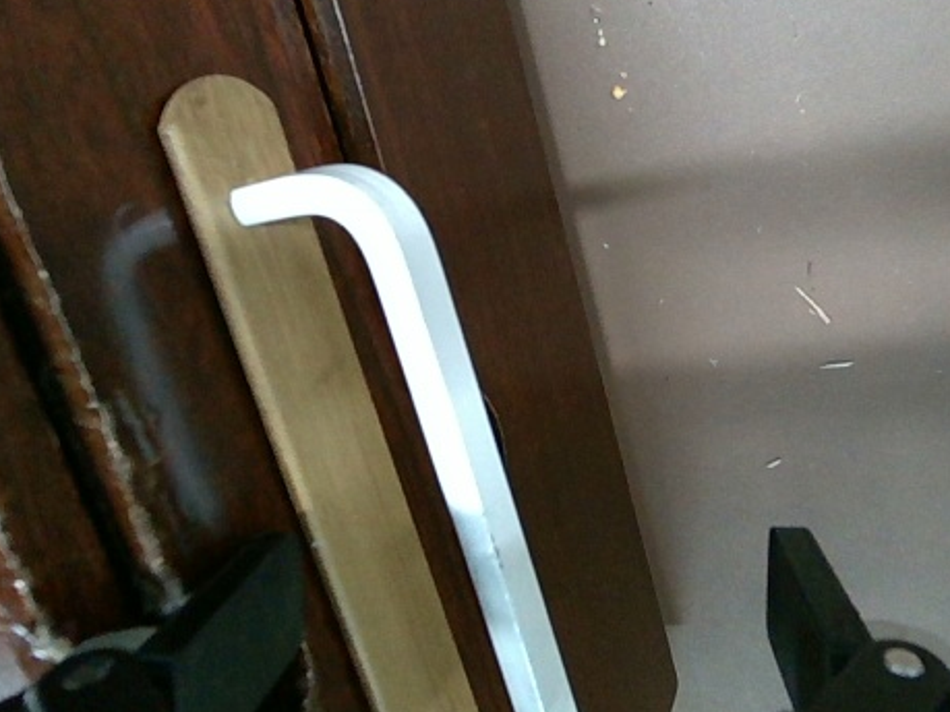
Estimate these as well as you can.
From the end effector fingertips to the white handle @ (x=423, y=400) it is 4.4 cm.
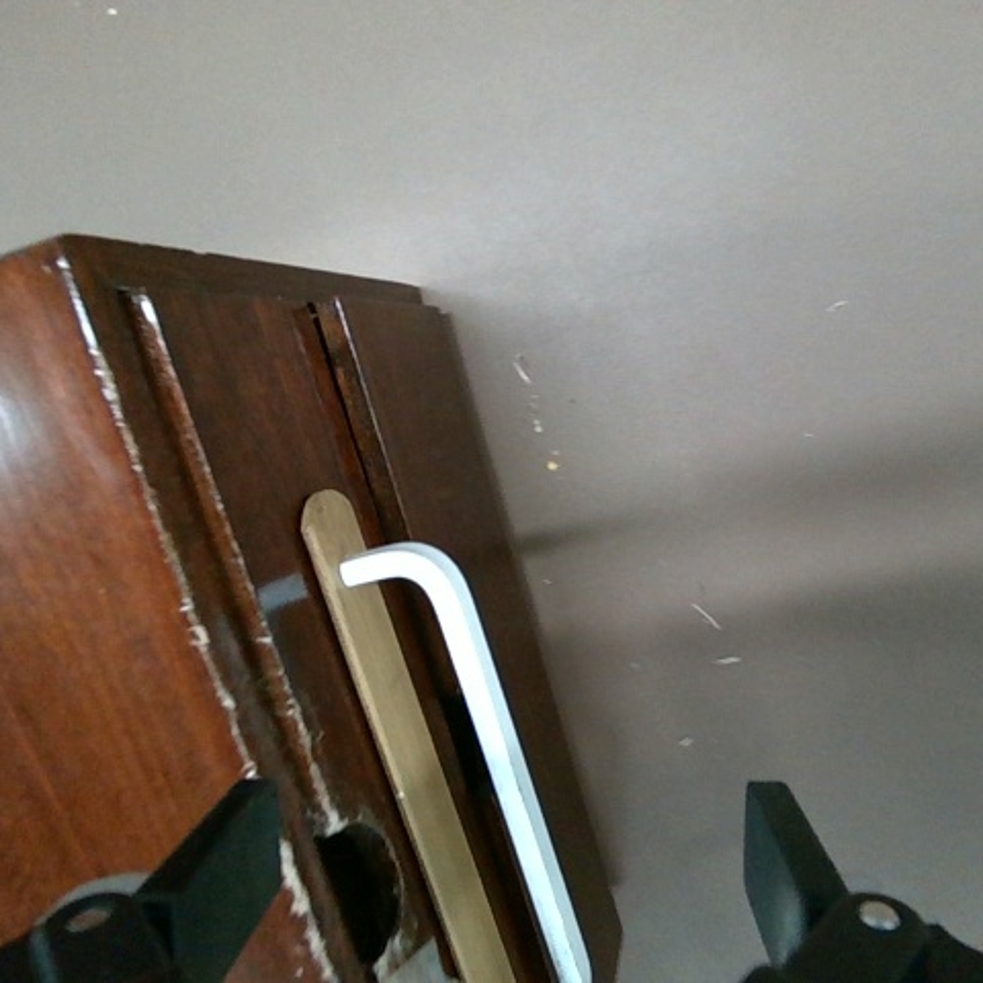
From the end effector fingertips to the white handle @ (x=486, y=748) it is 5.6 cm.
